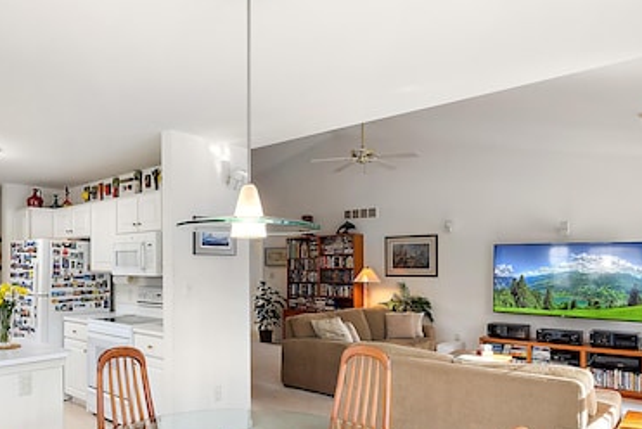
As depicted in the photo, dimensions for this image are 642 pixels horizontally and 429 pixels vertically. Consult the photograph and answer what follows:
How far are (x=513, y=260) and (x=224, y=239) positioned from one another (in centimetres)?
425

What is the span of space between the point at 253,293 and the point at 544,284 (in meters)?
4.74

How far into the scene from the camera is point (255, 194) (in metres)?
2.26

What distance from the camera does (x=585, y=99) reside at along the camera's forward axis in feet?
15.8

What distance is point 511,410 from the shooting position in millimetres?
2966

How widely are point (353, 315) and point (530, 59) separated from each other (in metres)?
4.56

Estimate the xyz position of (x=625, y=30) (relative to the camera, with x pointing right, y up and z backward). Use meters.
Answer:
(1.26, 0.76, -2.55)

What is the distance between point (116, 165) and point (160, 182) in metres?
0.82

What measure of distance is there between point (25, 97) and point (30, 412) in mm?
1851

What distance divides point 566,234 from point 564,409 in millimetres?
4375

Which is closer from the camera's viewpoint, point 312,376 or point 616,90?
point 616,90

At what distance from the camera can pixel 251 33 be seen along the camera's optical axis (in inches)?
94.4

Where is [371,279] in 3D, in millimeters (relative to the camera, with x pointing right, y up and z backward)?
(699, -988, -8000)

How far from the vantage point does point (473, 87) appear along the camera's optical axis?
10.6 feet

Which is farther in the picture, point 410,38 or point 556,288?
point 556,288

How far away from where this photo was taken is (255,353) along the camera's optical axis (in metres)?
7.85

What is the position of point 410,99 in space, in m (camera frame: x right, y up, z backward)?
(0.52, 0.68, -3.42)

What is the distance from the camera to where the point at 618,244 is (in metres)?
6.44

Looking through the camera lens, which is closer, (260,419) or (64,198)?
(260,419)

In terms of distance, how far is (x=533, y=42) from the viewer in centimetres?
264

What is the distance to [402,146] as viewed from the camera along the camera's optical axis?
8.11 m

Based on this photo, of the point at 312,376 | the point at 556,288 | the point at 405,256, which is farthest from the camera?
the point at 405,256

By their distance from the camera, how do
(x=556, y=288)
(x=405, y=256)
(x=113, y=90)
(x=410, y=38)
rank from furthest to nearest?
(x=405, y=256) > (x=556, y=288) > (x=113, y=90) > (x=410, y=38)
